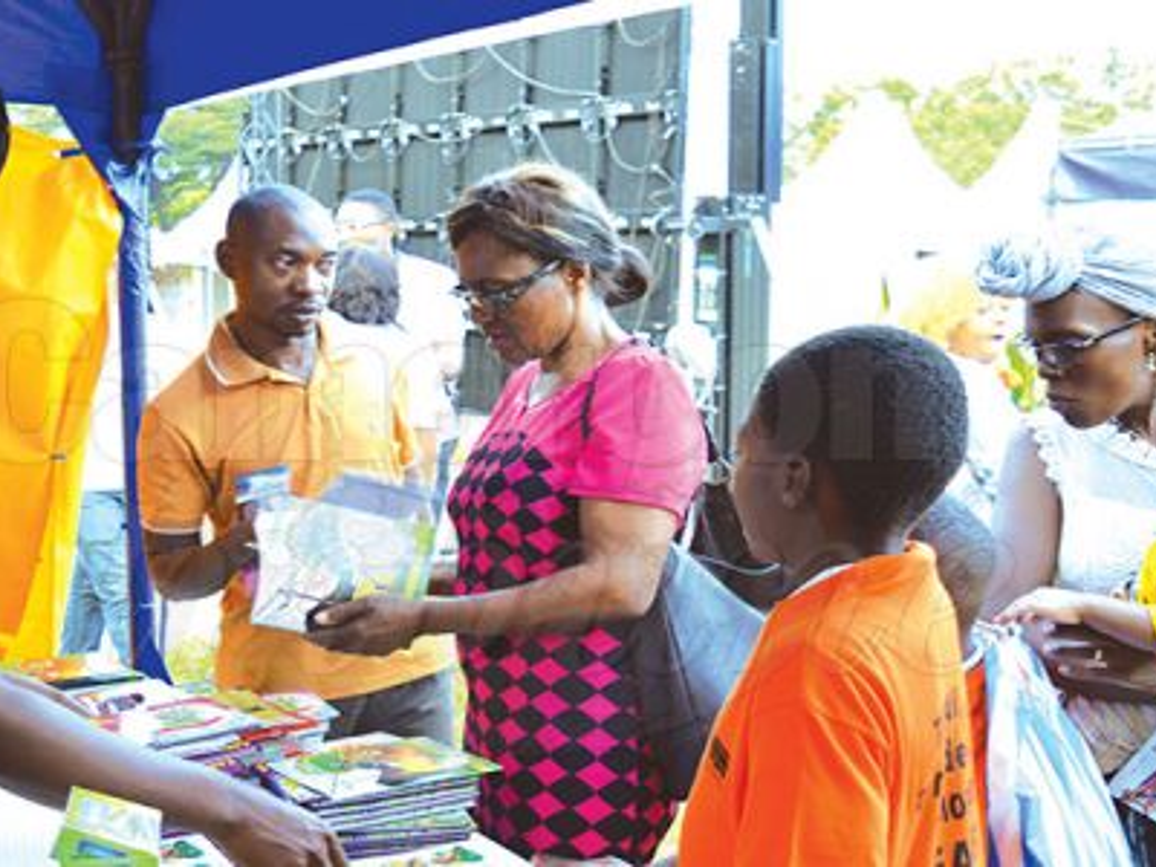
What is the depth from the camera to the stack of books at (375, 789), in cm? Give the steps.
Opposite edges: (284, 798), (490, 764)
Actual size across the view ≈ 27.6 cm
Size in pixels = √((490 − 284)² + (798 − 764)²) = 209 px
Focal length ≈ 1450 px
Depth = focal length × actual size ÷ size in pixels = 1450 × 27.6 ÷ 209 = 191.5 cm
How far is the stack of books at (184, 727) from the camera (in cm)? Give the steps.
Opposite edges: (66, 693), (332, 720)
Actual size across the view ≈ 38.9 cm
Size in pixels = √((332 − 66)² + (720 − 693)²) = 267 px
Depth = focal length × actual size ÷ size in pixels = 1450 × 38.9 ÷ 267 = 211.3 cm
